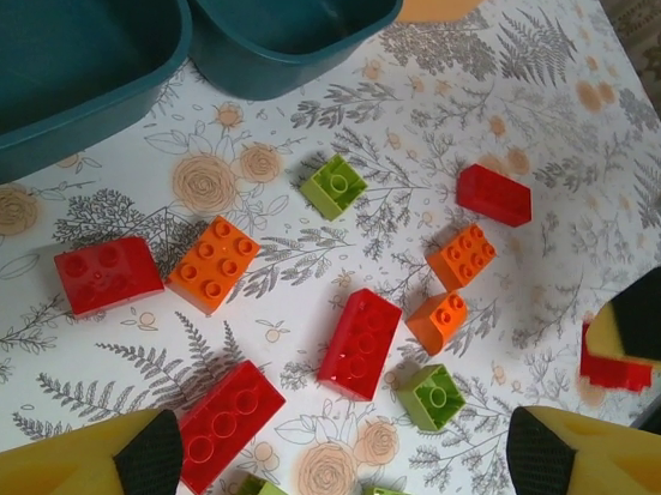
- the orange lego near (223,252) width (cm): 3
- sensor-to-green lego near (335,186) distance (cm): 32
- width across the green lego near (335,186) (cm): 4
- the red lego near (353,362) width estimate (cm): 4
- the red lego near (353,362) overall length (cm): 6
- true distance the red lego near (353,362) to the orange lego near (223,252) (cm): 10
